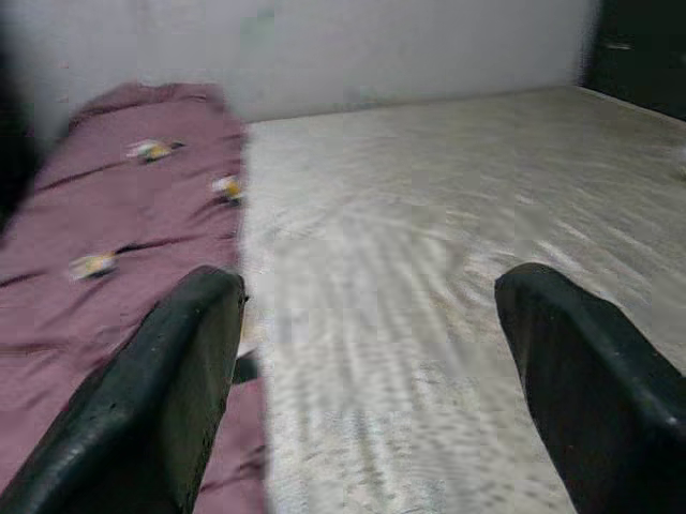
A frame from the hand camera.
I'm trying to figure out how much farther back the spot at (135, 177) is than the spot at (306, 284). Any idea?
about 28.5 centimetres
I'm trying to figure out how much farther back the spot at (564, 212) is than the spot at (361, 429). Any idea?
about 35.4 centimetres
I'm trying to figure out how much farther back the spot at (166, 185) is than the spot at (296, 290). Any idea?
about 25.1 centimetres
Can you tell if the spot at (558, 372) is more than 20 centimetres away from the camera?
no
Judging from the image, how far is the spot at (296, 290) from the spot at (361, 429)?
about 26.1 centimetres
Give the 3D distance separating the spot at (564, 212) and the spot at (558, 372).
about 86.1 centimetres
